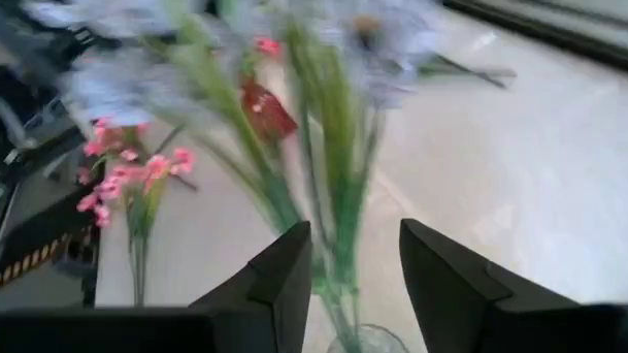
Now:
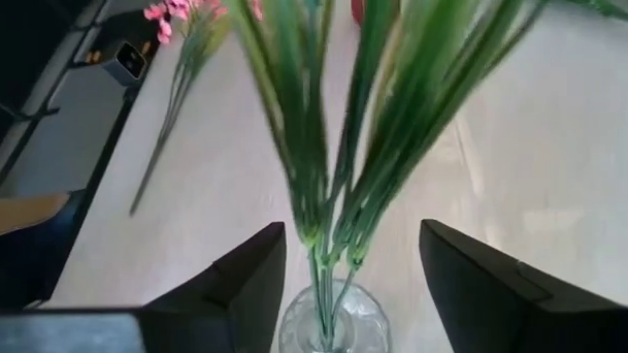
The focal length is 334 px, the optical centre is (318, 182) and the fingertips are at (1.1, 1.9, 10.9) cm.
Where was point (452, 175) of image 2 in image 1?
[395, 221]
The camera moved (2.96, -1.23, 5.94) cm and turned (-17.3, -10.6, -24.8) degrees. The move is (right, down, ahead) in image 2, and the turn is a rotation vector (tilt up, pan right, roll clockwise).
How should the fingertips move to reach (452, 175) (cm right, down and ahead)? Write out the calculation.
Same point in image 1: (395, 221)
Lens distortion: small
With the camera's turn undone = (395, 221) rotated by (17.3, 10.6, 24.8) degrees = (458, 166)
Shift in y = 166 - 175 = -9 px, too small to triangulate
Estimated depth ≈ 30.2 cm
Right of the camera = (x - centre x) · depth / focal length = (452 - 318) · 30.2 / 334 = 12.1 cm
Down from the camera = (y - centre y) · depth / focal length = (175 - 182) · 30.2 / 334 = -0.6 cm
From the fingertips = (right, down, depth) - fingertips = (12.1, -0.6, 30.2) - (1.1, 1.9, 10.9) = (11.0, -2.5, 19.3) cm
Between the fingers? no
